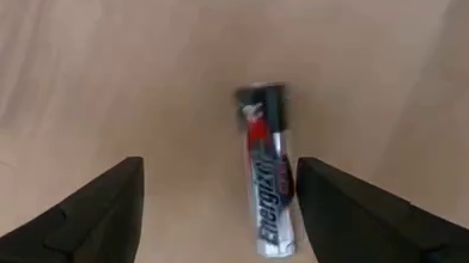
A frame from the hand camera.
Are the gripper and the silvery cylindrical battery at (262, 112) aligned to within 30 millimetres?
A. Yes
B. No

A. Yes

